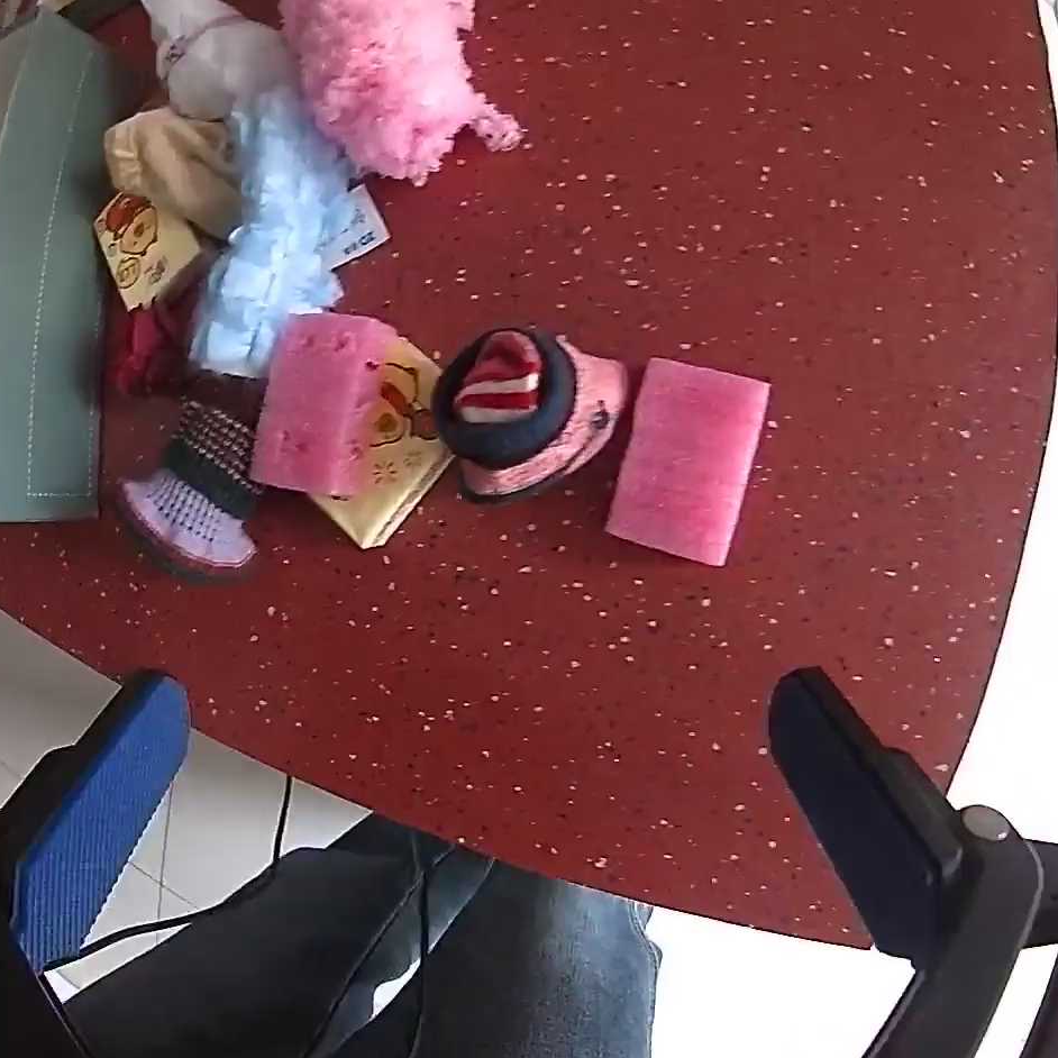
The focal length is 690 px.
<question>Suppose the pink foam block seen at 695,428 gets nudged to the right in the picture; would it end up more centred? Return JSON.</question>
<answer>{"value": "no"}</answer>
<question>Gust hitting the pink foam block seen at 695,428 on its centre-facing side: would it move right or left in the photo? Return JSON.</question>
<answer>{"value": "right"}</answer>
